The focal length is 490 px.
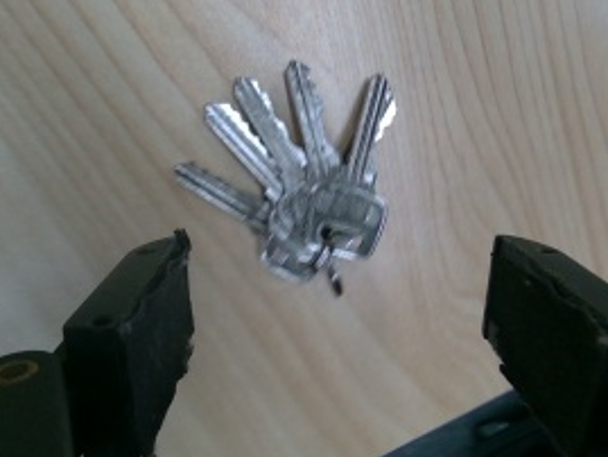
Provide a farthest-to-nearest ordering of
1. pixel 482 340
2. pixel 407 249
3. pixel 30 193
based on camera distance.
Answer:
pixel 482 340, pixel 407 249, pixel 30 193

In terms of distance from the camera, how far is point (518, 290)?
89mm

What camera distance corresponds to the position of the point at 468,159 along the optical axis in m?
0.16

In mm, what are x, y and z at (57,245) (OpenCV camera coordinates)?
(-68, 5, 134)

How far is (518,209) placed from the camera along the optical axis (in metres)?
0.17

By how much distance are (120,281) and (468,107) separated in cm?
11.6

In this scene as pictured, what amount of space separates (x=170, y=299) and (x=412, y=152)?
3.63 inches

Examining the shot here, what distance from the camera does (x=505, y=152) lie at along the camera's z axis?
0.521 feet

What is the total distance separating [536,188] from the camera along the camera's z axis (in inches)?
6.56

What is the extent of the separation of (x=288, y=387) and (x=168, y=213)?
74mm

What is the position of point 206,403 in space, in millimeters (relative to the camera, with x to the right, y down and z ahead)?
(-33, 59, 162)

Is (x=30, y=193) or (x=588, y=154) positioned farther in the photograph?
(x=588, y=154)

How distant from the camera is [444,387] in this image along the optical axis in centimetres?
18.6

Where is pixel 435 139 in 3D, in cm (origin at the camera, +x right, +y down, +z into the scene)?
(4.0, -2.7, 15.1)

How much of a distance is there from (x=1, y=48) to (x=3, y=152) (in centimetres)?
2.5

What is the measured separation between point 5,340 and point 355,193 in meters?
0.11

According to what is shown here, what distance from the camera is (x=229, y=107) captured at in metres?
0.13

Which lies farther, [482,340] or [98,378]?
[482,340]

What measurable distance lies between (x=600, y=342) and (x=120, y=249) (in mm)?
117

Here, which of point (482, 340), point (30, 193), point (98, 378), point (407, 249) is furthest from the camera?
point (482, 340)

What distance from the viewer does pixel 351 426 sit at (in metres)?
0.18

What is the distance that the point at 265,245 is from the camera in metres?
0.15

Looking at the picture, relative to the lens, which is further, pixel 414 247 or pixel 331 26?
pixel 414 247
